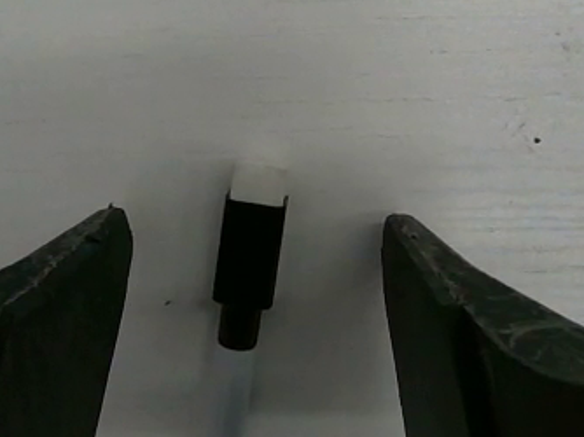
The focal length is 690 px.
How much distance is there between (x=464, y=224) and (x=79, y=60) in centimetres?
9.1

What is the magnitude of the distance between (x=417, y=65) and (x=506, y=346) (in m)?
0.079

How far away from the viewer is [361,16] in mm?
141

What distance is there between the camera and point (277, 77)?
145mm

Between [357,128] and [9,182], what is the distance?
0.258ft

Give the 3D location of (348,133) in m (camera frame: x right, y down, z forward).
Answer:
(0.012, -0.018, 0.147)

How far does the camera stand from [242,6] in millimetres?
141

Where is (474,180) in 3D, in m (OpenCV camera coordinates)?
(0.039, -0.008, 0.149)

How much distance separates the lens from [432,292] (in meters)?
0.102

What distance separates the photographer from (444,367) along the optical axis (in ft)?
0.317

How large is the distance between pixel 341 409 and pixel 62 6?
0.361 ft

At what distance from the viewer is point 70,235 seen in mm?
128

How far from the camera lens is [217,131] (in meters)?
0.148

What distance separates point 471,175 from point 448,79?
0.021 meters

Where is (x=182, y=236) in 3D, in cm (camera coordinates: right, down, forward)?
(-2.4, 0.4, 15.4)

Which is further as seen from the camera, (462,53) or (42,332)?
(462,53)

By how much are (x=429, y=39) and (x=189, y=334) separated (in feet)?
0.277

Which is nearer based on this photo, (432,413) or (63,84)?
(432,413)

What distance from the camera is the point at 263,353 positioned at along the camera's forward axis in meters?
0.160

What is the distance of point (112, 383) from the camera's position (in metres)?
0.163
